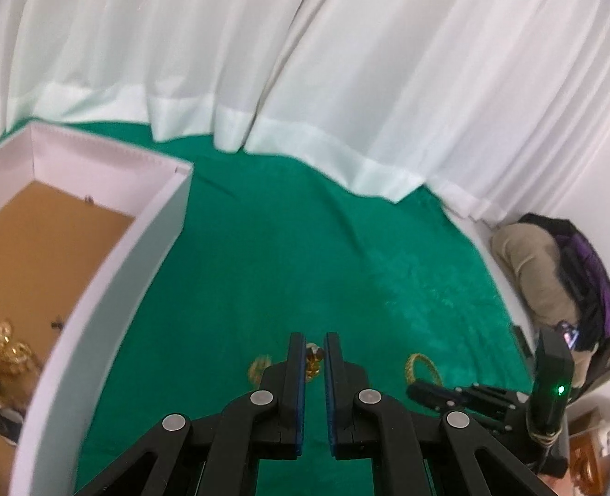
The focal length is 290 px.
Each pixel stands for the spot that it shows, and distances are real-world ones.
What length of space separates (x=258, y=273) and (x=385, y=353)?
0.611 ft

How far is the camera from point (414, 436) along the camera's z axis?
0.053 meters

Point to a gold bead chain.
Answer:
(314, 363)

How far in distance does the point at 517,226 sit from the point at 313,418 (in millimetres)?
816

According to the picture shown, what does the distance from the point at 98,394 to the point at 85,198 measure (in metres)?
0.257

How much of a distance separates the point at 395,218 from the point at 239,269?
369 millimetres

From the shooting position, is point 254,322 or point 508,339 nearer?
point 254,322

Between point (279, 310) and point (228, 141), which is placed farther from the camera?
point (228, 141)

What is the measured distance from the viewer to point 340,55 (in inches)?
16.52

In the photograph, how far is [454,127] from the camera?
0.521m

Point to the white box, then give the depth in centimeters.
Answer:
(148, 258), 24.2 centimeters

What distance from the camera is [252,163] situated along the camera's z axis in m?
0.503

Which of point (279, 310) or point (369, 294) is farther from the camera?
point (369, 294)

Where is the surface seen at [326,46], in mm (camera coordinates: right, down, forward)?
(35, -353, 407)

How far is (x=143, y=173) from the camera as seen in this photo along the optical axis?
10.90 inches

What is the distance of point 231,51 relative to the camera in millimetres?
400

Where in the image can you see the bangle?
[423, 367]

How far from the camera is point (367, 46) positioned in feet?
1.340

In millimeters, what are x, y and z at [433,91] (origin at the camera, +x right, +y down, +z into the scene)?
(249, -314, 461)

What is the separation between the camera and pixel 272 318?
0.306 meters

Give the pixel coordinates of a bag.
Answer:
(564,272)
